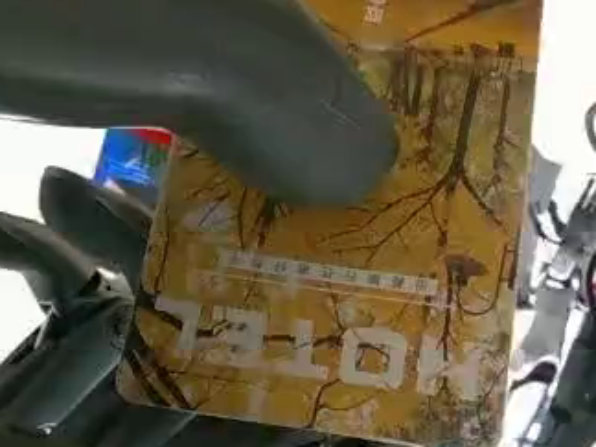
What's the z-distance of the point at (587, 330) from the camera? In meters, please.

2.05

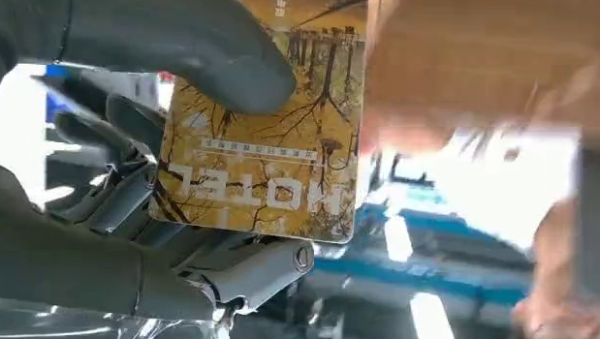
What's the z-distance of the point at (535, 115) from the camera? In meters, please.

0.22

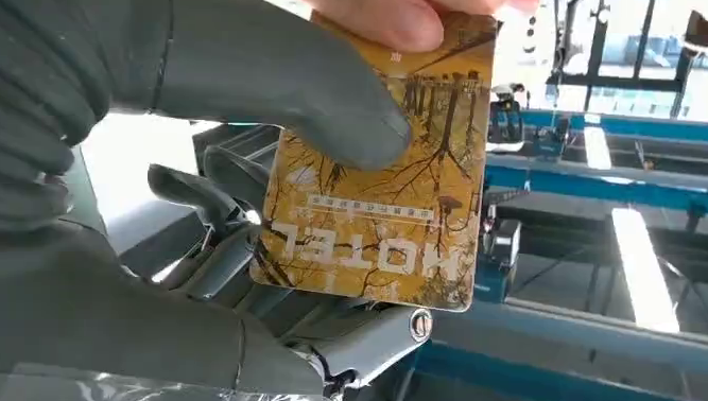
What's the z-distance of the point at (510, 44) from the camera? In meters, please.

1.76

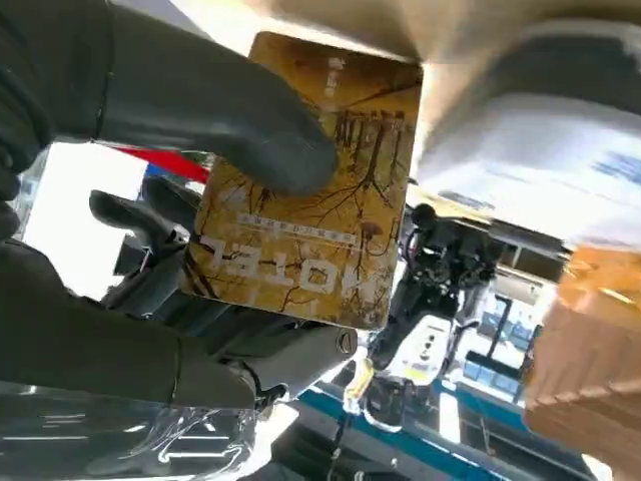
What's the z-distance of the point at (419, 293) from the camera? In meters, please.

2.15

